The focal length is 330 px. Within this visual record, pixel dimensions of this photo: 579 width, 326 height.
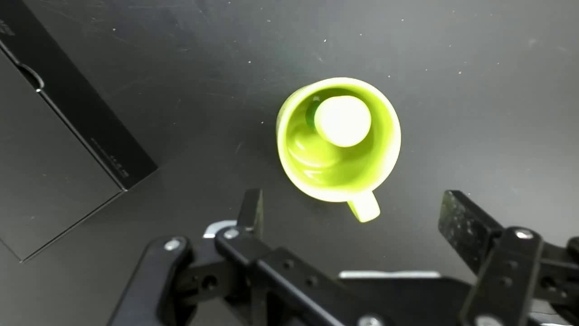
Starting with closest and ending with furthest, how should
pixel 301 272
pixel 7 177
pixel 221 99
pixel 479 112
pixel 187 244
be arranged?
pixel 301 272 → pixel 187 244 → pixel 7 177 → pixel 221 99 → pixel 479 112

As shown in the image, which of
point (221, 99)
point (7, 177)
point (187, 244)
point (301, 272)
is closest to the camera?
point (301, 272)

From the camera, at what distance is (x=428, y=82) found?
321 mm

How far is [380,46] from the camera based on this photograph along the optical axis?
0.311 m

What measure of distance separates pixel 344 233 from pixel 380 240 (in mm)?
39

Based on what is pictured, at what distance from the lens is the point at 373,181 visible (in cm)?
24.1

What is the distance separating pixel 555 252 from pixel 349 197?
0.136 m

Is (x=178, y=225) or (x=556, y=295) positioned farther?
(x=178, y=225)

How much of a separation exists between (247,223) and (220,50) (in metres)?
0.223

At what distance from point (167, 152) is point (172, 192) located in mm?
40

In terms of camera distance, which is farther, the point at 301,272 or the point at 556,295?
the point at 556,295

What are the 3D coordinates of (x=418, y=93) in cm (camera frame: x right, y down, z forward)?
(12.4, -7.0, 32.3)

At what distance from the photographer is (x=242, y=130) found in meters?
0.318

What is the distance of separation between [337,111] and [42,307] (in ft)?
1.198

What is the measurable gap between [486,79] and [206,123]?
27.5cm

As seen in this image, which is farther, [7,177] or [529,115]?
[529,115]

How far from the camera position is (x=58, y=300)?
34.3 cm

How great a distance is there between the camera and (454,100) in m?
0.327

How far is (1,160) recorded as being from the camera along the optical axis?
0.235 meters

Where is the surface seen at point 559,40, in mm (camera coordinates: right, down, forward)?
(260, -120, 322)

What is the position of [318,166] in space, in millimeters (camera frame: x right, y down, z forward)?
(26, 2, 315)

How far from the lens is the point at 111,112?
0.304 m

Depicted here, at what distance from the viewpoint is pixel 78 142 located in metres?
0.236
